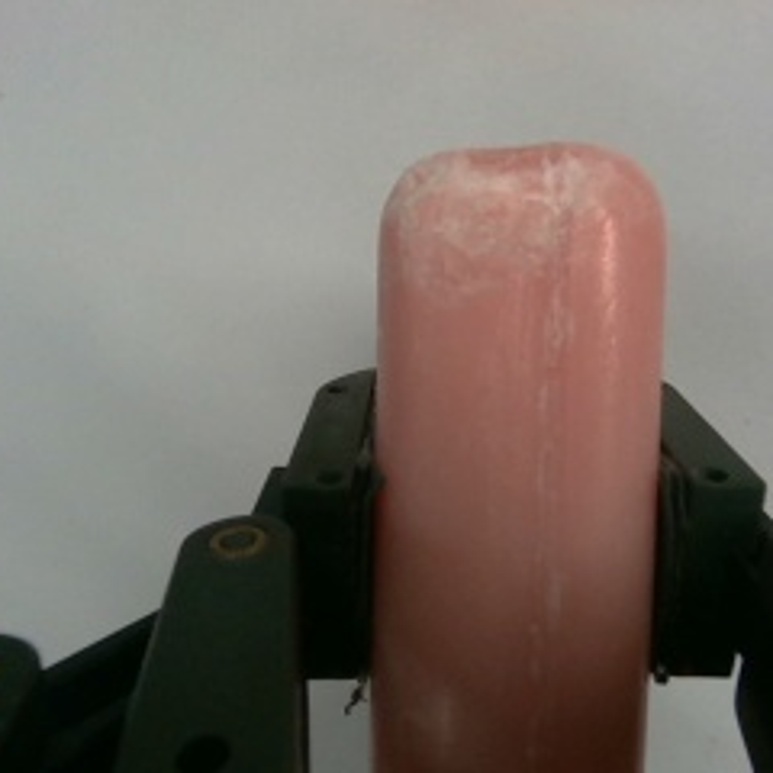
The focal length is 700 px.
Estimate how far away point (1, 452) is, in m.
0.17
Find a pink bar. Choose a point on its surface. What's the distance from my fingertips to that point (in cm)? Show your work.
Where the fingertips would meet: at (485, 426), depth ≈ 11.2 cm
Pink bar: at (523, 227), depth ≈ 6.9 cm
Ahead = object depth − fingertip depth = 6.9 − 11.2 = -4.3 cm
Right of the fingertips ≈ 0.0 cm
Down from the fingertips ≈ -2.2 cm
Straight-line distance = √(ahead² + right² + down²) = √((-4.3)² + 0.0² + (-2.2)²) = 4.8 cm
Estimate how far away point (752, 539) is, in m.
0.07
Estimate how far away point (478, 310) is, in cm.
7.1
